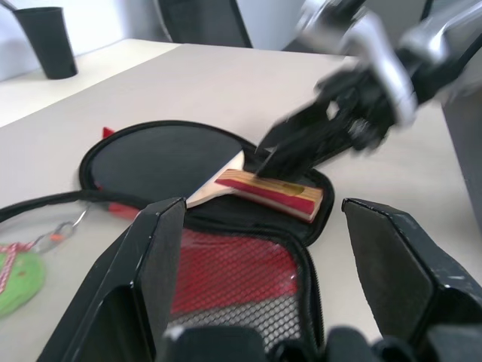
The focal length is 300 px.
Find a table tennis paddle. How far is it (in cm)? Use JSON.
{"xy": [298, 200], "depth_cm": 24.3}
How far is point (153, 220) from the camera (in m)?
0.07
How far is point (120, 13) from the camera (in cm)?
82.5
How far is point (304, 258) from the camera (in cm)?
21.0
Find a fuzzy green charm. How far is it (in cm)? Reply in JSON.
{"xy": [27, 274], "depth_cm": 21.5}
